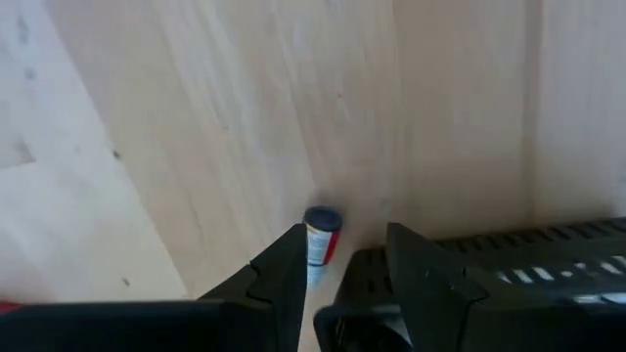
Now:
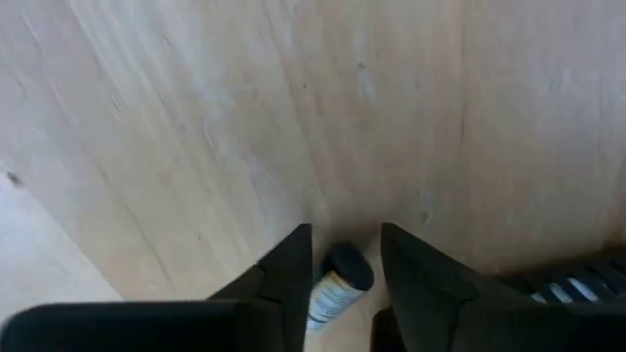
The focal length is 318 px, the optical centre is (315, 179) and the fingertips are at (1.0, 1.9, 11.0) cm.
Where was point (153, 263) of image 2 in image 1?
[193, 224]
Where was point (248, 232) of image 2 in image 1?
[261, 206]
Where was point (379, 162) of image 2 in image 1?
[353, 160]
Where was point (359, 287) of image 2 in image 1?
[329, 230]
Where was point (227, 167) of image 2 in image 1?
[251, 156]
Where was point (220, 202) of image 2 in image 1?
[245, 182]
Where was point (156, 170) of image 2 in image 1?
[206, 158]
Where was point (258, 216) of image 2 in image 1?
[269, 194]
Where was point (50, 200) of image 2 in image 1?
[134, 172]
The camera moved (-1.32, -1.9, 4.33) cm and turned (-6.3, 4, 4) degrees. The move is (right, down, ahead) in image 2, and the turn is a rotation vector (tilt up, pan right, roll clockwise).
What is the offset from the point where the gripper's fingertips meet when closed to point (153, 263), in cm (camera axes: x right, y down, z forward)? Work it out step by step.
Match in image 1: (193, 224)
Lens distortion: small
Without the rotation = (193, 224) rotated by (6.3, -4, -4) degrees = (171, 199)
Parallax in y = 199 − 263 = -64 px
Pixels from centre = 199 − 179 = 20 px
Depth = (focal length × move down − pixels from centre × move ahead) ÷ parallax = (318 × (-1.9) − 20 × 4.33) ÷ (-64) = (-604.2 − 86.6) ÷ (-64) = -690.8 ÷ (-64) = 10.8 cm
Right of the camera = (x − centre x) × depth ÷ focal length = (153 − 315) × 10.8 ÷ 318 = -5.5 cm
Down from the camera = (y − centre y) × depth ÷ focal length = (263 − 179) × 10.8 ÷ 318 = 2.9 cm
From the fingertips = (right, down, depth) − fingertips = (-5.5, 2.9, 10.8) − (1.0, 1.9, 11.0) = (-6.5, 1.0, -0.2) cm
If I closed now, would that point be between the fingertips? no
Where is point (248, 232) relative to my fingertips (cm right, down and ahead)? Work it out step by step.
Match in image 1: (261, 206)
Lens distortion: small
Without the rotation = (261, 206) rotated by (6.3, -4, -4) degrees = (239, 176)
Parallax in y = 176 − 232 = -56 px
Pixels from centre = 176 − 179 = -3 px
Depth = (focal length × move down − pixels from centre × move ahead) ÷ parallax = (318 × (-1.9) − (-3) × 4.33) ÷ (-56) = (-604.2 − (-12.99)) ÷ (-56) = -591.21 ÷ (-56) = 10.6 cm
Right of the camera = (x − centre x) × depth ÷ focal length = (248 − 315) × 10.6 ÷ 318 = -2.2 cm
Down from the camera = (y − centre y) × depth ÷ focal length = (232 − 179) × 10.6 ÷ 318 = 1.8 cm
From the fingertips = (right, down, depth) − fingertips = (-2.2, 1.8, 10.6) − (1.0, 1.9, 11.0) = (-3.2, -0.1, -0.4) cm
If I closed now, would that point be between the fingertips? maybe
